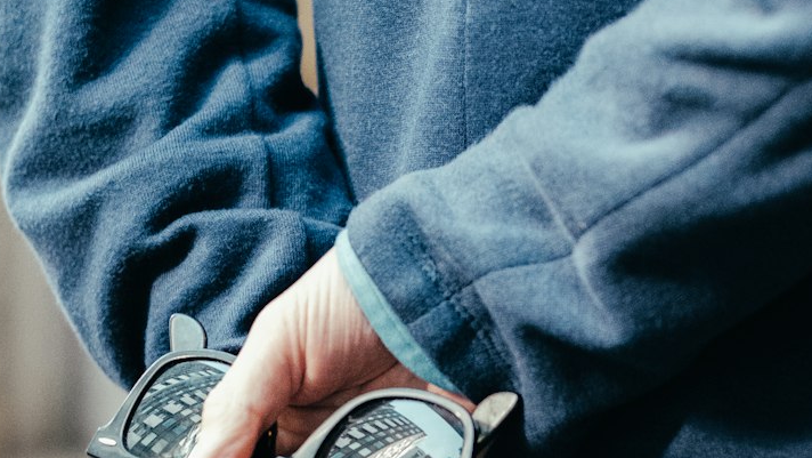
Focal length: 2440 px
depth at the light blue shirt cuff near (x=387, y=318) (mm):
865
